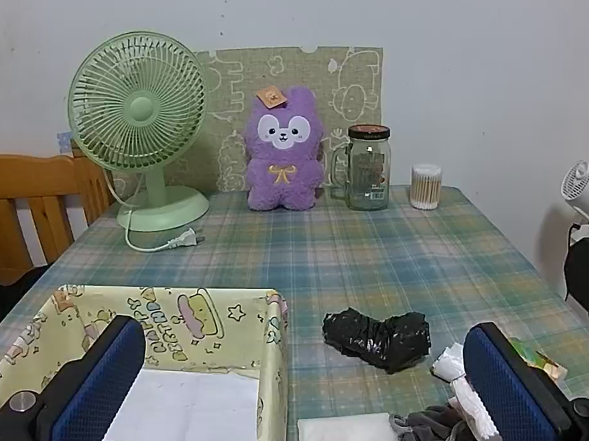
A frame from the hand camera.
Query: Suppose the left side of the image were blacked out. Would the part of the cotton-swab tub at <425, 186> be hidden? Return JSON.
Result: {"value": "no"}
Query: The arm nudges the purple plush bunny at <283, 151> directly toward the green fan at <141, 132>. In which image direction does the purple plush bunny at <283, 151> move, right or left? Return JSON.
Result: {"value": "left"}
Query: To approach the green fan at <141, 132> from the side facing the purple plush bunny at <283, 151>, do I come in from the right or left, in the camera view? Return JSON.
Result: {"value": "right"}
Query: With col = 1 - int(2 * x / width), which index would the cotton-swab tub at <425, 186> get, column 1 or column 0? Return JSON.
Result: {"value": "column 0"}
